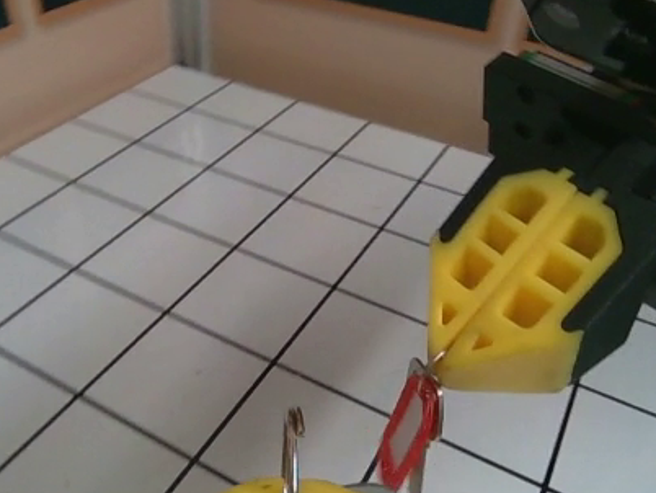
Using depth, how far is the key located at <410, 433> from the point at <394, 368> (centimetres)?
28.8 cm
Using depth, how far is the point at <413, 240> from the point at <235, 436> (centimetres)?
26.9 cm
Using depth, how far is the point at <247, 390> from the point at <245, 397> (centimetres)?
0.6 cm
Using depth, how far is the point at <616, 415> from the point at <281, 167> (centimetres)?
40.0 cm
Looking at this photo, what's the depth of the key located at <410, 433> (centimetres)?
19.6 cm
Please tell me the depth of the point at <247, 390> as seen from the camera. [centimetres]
45.2 cm
